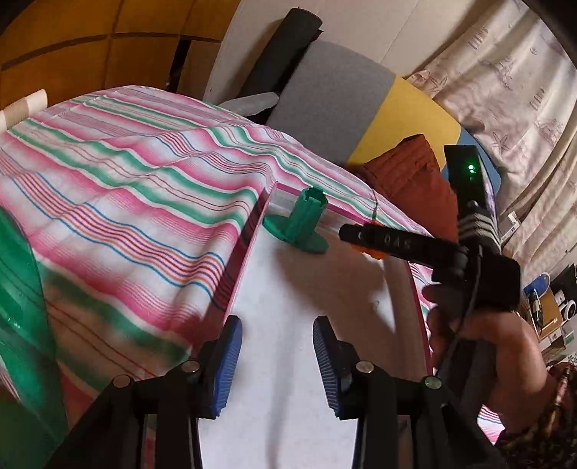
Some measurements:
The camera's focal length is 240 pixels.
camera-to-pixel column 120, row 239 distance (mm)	168
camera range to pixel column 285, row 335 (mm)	172
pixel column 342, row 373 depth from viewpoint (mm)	69
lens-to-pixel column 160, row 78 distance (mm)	738
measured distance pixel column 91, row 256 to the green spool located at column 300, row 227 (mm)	197
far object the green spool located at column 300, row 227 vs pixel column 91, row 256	green spool located at column 300, row 227
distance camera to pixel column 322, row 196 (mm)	237
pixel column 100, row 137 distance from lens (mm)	251
